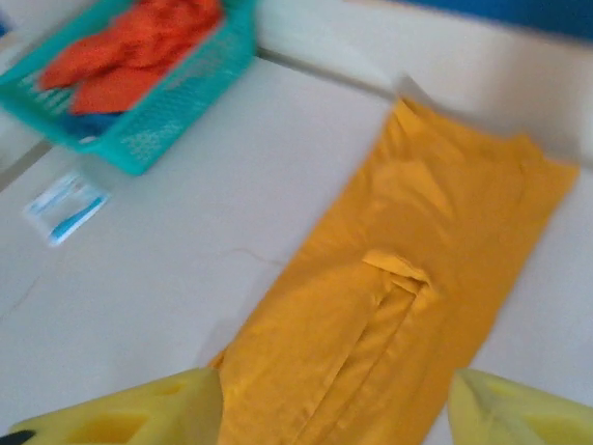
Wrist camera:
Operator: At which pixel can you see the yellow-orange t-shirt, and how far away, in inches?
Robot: <415, 305>, 16.7 in
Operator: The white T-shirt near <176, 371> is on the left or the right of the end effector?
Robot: I can't see the white T-shirt here.
